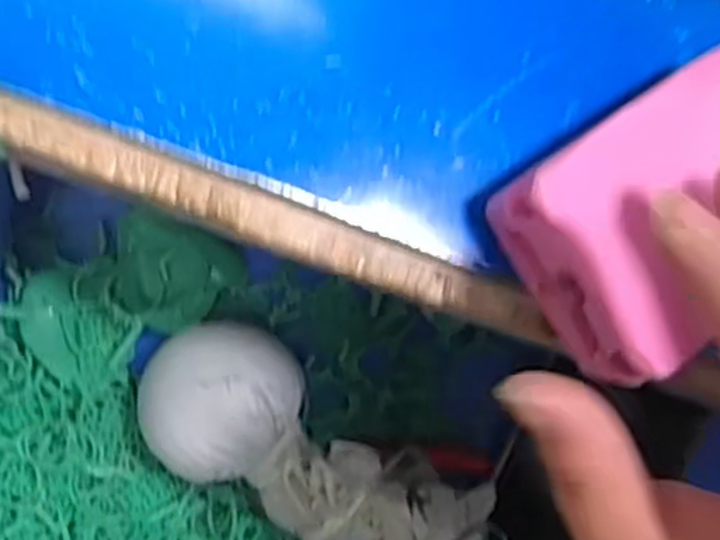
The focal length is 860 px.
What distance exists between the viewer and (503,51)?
24.9cm

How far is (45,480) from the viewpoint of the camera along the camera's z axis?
1.086ft

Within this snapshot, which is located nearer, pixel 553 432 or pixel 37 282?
pixel 553 432

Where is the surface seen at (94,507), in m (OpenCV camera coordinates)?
(-0.108, 0.097, 0.335)

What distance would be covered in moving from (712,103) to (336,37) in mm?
95

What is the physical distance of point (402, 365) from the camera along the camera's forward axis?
380mm

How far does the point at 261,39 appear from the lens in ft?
0.748

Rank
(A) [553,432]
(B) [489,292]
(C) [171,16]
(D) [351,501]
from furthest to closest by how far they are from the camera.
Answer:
(D) [351,501], (B) [489,292], (C) [171,16], (A) [553,432]

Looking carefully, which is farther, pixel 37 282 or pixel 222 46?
pixel 37 282

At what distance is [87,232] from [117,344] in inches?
1.88

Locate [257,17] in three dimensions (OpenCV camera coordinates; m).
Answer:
(-0.027, -0.064, 0.228)

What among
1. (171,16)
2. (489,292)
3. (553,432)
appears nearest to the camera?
(553,432)

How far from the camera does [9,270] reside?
13.08 inches

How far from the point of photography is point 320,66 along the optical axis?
23.2 cm

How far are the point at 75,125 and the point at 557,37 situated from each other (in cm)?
13.1

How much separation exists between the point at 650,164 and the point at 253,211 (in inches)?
3.86

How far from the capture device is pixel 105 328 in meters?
0.343

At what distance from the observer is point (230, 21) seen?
22.6cm

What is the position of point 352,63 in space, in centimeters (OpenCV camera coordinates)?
(-0.3, -5.3, 23.5)

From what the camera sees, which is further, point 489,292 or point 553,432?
point 489,292

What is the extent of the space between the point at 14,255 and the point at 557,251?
0.706 feet

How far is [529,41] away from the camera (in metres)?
0.250

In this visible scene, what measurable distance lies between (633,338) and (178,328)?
18.2 cm
